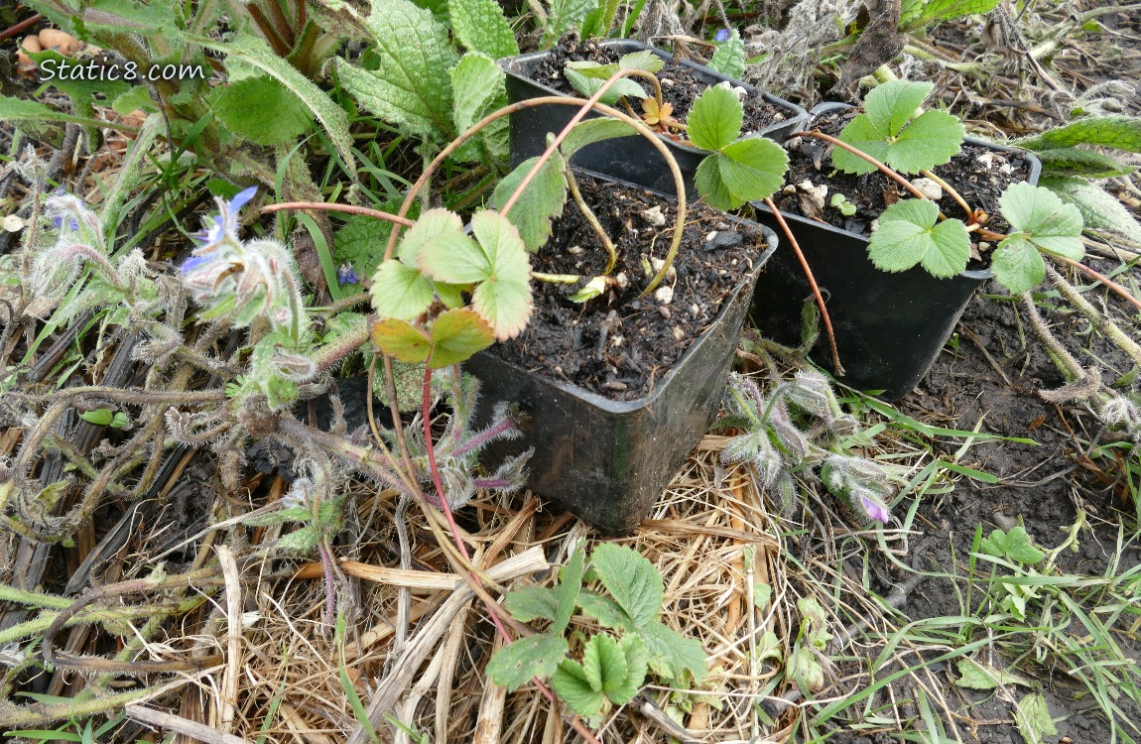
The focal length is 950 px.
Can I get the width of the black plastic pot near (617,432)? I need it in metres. 0.088 metres
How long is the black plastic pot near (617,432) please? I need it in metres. 0.143 metres
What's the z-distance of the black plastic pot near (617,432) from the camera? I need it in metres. 0.351 metres
